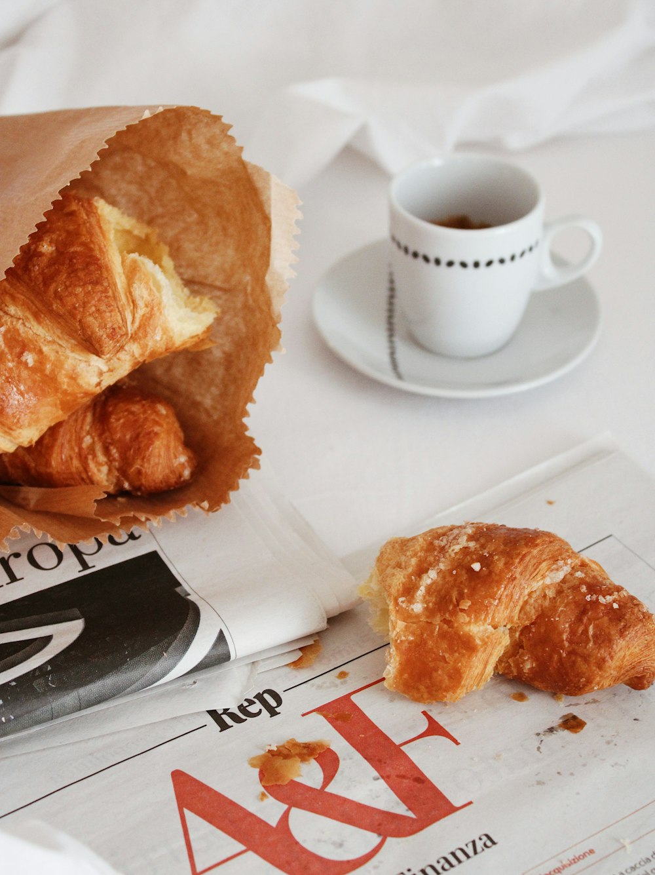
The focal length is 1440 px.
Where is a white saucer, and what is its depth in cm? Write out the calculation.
Position in the image: (420, 371)
Edge pixels: (313, 313), (589, 350)
Apparent size = √((589 - 313)² + (350 - 313)²) = 278 px
True size ≈ 11.2 cm
Distance = focal length · true size / apparent size = 1440 · 11.2 / 278 = 58.0 cm
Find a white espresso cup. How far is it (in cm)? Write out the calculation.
Position in the image: (473, 259)
Edge pixels: (461, 355), (485, 157)
Apparent size = √((485 - 461)² + (355 - 157)²) = 199 px
True size ≈ 7.8 cm
Distance = focal length · true size / apparent size = 1440 · 7.8 / 199 = 56.4 cm
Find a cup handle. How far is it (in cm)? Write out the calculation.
Position in the image: (566, 271)
Edge pixels: (540, 290), (589, 219)
Apparent size = √((589 - 540)² + (290 - 219)²) = 86 px
True size ≈ 3.5 cm
Distance = focal length · true size / apparent size = 1440 · 3.5 / 86 = 58.6 cm
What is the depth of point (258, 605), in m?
0.470
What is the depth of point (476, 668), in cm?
44.1
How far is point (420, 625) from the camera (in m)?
0.446
